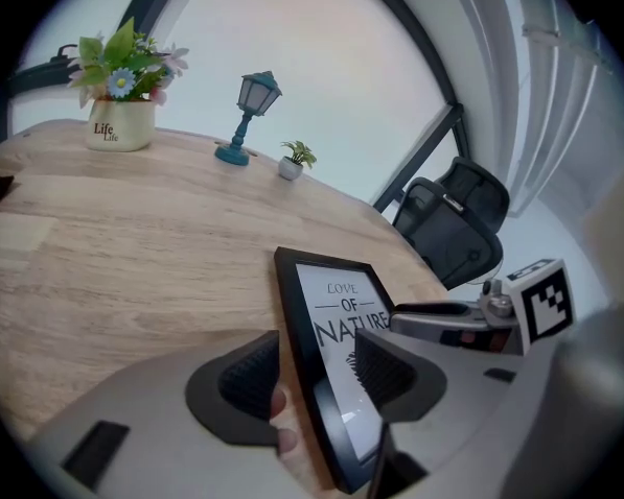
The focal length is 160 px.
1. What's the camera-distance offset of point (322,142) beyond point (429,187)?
0.204m
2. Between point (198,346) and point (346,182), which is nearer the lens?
point (198,346)
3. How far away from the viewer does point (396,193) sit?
1.078m
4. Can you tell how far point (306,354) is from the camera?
0.097m
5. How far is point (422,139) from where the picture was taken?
0.848m
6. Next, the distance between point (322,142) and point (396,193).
0.701m
